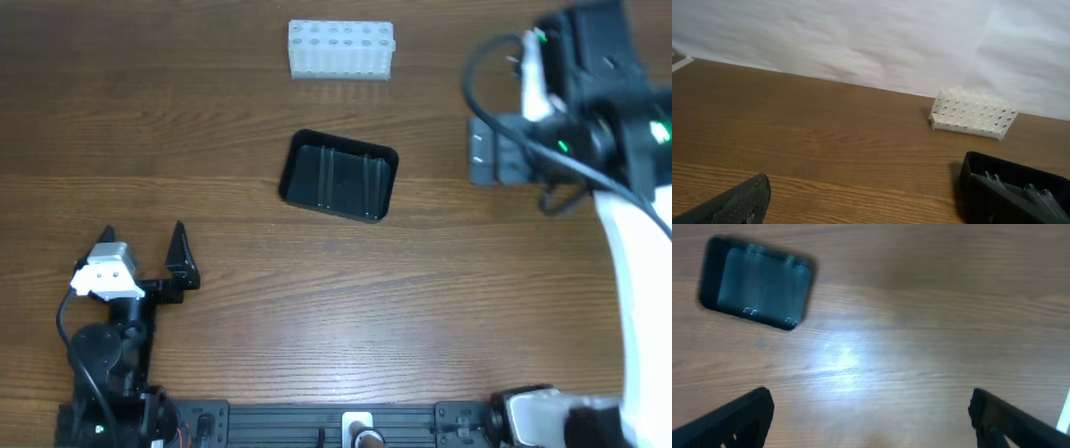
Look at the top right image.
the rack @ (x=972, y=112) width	97 mm
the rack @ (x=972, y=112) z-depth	462 mm
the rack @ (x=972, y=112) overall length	189 mm
